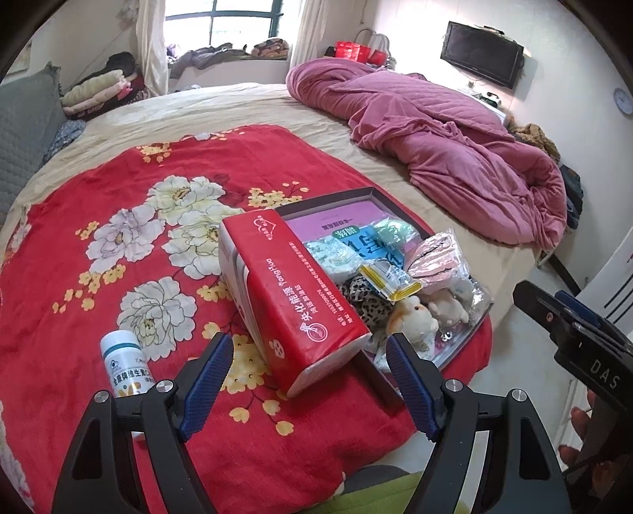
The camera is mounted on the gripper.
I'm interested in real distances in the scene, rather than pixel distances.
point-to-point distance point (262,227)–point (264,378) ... 0.153 m
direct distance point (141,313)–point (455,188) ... 0.607 m
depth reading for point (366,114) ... 0.617 m
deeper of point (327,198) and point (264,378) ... point (327,198)
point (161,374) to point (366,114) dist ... 0.782 m
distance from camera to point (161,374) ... 0.202 m
